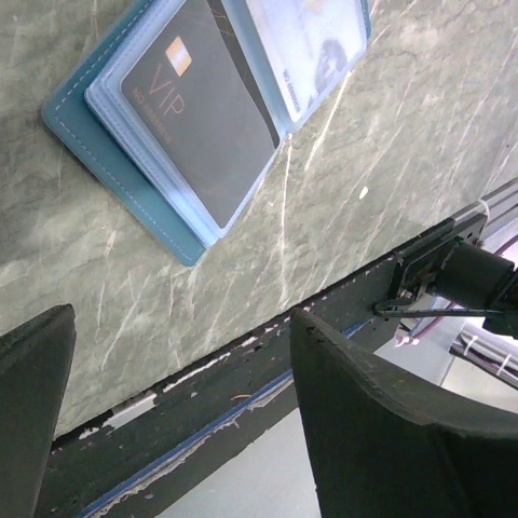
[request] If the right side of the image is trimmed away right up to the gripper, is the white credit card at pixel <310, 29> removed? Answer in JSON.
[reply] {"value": "yes"}
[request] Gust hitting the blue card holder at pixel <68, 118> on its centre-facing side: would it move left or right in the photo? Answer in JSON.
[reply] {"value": "left"}
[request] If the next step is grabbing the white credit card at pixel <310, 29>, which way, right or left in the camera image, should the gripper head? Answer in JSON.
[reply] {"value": "right"}
